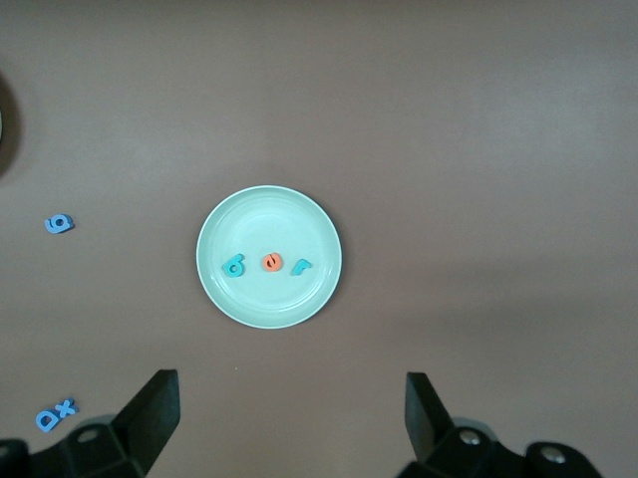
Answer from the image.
Give the depth of the spot at (291,36) relative to the camera.
Answer:
51.8 centimeters
How far from the camera would you say the green plate at pixel (269,199) is?
Answer:
53.5 centimeters
Estimate the distance between the camera and the spot at (584,122).
Answer:
52.9 centimeters
distance camera the spot at (273,66)
Answer:
52.3 centimeters
Is the spot at (457,134) in excess of 30 centimeters from the lens?
Answer:
yes
Calculate the distance from the spot at (273,66) to the green plate at pixel (269,199).
Answer:
18.1 centimeters
